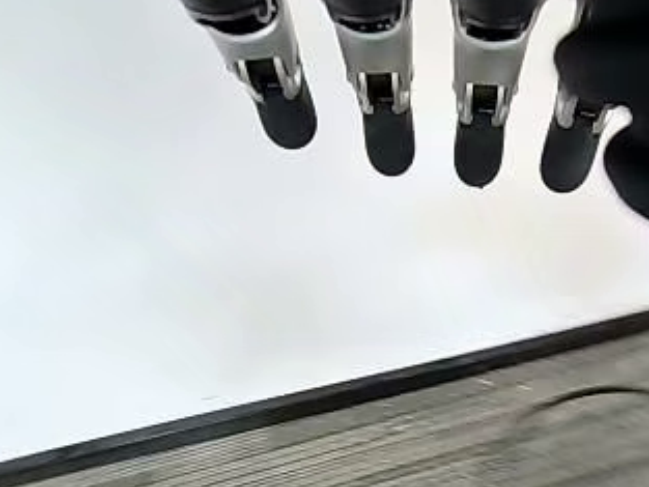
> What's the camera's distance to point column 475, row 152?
Close to 192 mm.
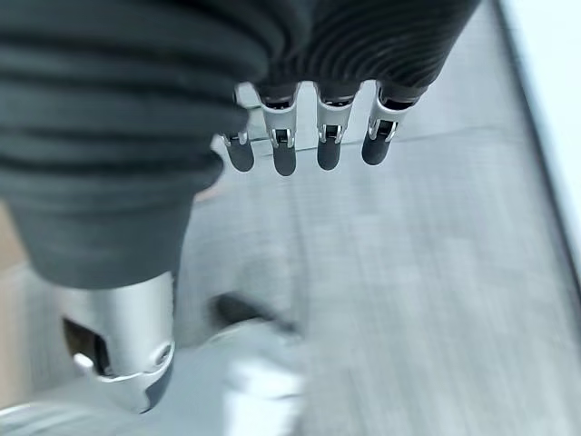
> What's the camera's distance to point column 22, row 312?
Close to 533 mm.
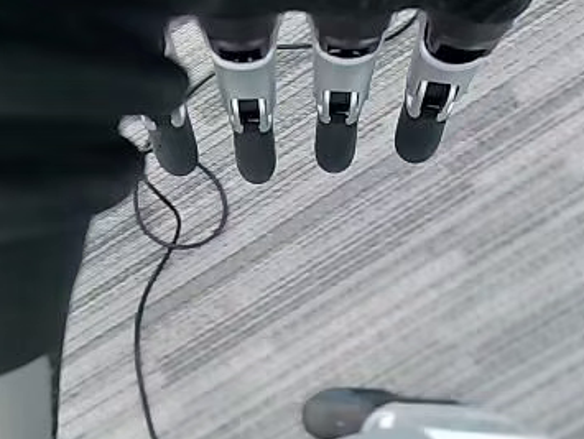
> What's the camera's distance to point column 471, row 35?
Close to 122 mm.
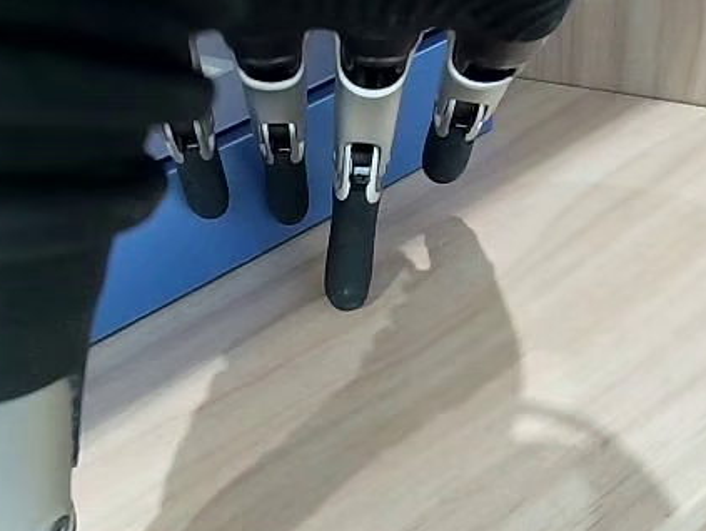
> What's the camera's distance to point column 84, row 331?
Close to 60 mm.
